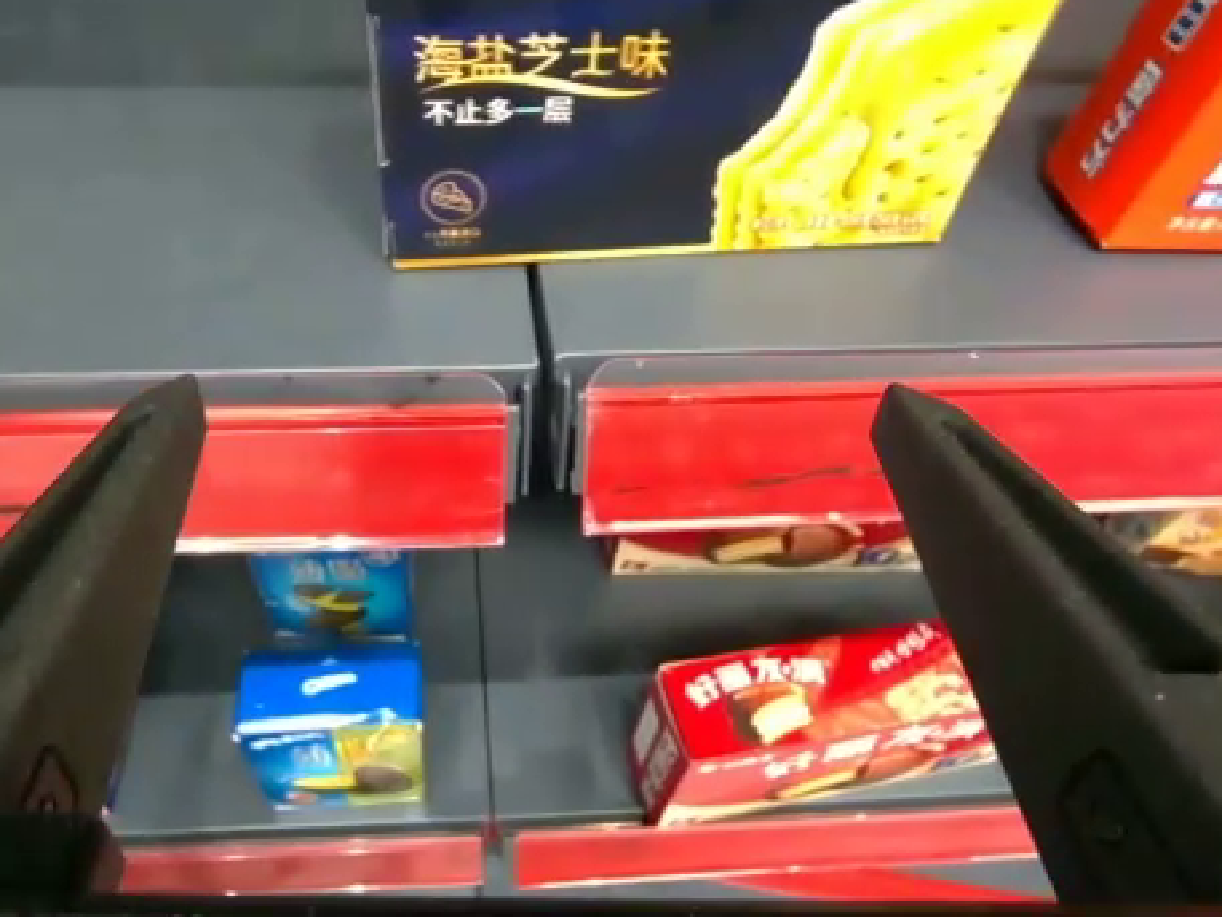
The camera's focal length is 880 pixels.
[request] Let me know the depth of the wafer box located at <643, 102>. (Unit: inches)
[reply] 8 in
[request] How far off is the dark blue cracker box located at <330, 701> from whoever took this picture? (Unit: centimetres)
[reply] 45 cm
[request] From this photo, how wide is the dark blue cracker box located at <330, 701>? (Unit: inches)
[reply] 4 in
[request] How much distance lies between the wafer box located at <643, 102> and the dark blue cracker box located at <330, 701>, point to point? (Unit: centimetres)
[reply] 35 cm
